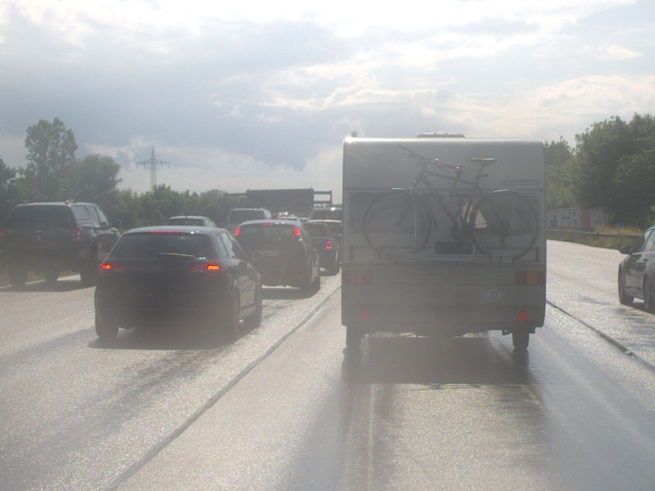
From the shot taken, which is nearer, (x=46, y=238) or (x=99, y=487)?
(x=99, y=487)

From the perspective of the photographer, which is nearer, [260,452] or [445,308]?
[260,452]

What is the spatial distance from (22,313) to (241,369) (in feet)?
31.3

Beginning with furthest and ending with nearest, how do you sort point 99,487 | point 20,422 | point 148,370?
point 148,370 > point 20,422 > point 99,487

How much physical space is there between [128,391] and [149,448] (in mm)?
3795

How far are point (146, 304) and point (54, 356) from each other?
5.89 ft

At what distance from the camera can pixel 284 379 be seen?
14.7 meters

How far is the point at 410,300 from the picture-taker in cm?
1579

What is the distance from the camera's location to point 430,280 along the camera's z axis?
51.7 feet

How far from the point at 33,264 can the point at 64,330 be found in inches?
538

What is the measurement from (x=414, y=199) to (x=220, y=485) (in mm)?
7294

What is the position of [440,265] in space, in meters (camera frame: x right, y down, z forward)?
(1.13, 0.20, 15.37)

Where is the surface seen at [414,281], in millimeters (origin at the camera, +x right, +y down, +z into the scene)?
(893, 367, 15771)

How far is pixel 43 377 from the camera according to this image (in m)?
14.6

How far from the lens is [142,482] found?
344 inches

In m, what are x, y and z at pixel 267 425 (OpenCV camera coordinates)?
(-0.44, 1.31, 11.30)

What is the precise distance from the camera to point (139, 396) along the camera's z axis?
13.0 metres

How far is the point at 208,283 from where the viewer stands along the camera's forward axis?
59.6 ft

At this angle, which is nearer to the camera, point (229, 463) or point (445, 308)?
point (229, 463)

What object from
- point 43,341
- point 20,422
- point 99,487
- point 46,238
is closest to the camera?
point 99,487

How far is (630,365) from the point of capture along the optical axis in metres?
15.9

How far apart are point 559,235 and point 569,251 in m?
0.19

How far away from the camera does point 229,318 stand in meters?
18.2
